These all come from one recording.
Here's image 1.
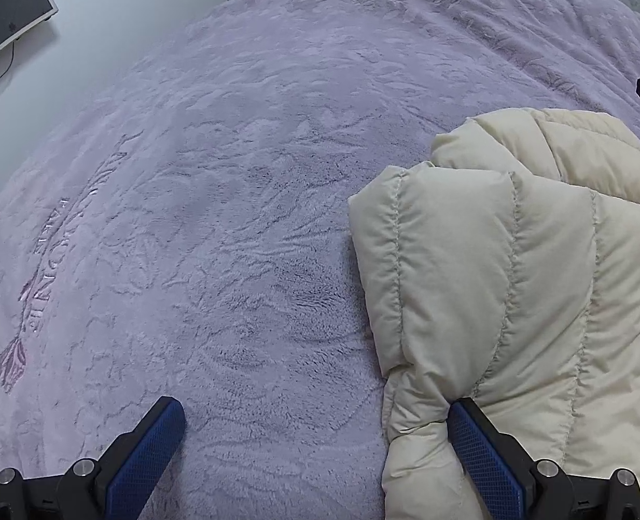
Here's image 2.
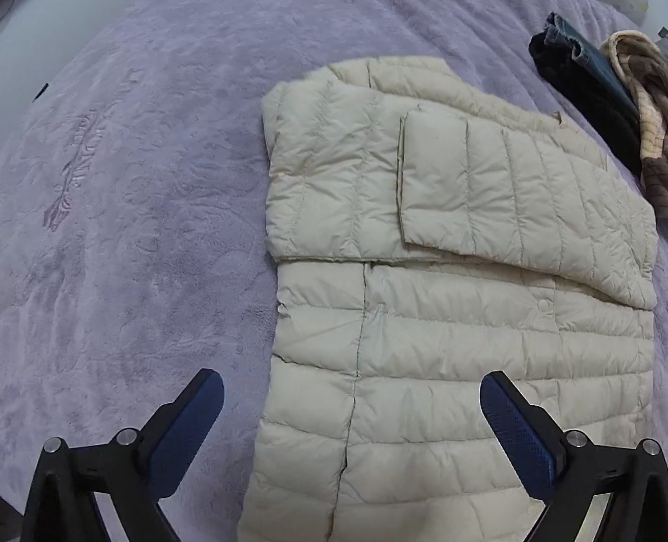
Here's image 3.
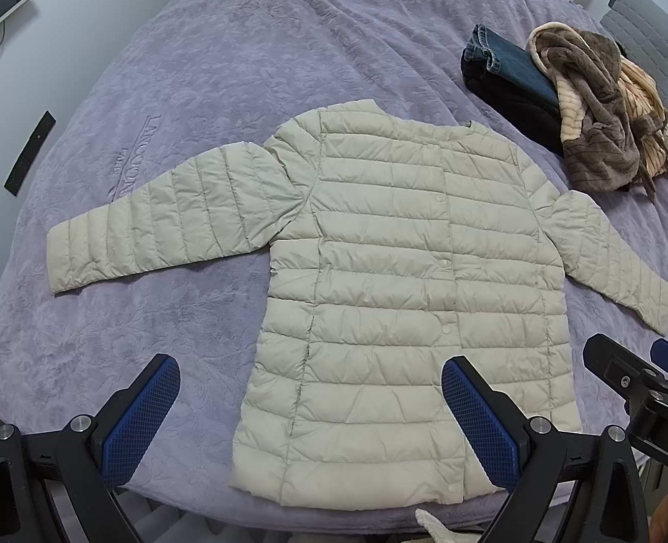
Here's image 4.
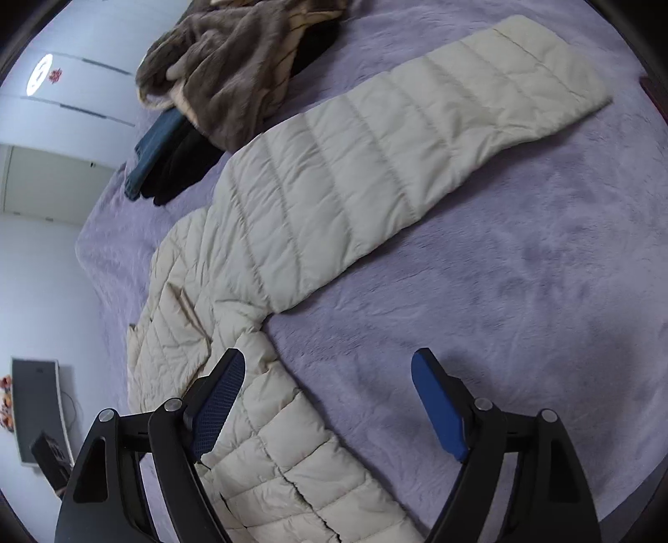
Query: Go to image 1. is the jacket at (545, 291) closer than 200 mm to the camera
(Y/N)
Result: Y
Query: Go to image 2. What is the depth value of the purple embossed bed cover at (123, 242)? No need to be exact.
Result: 207 mm
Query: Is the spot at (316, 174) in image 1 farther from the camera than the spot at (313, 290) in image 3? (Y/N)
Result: N
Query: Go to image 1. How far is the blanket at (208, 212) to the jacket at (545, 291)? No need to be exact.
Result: 148 mm
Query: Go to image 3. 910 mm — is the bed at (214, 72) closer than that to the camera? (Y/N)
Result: Y
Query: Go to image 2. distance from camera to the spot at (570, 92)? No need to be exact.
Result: 306 mm
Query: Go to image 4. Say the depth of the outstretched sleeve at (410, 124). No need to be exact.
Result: 136 mm
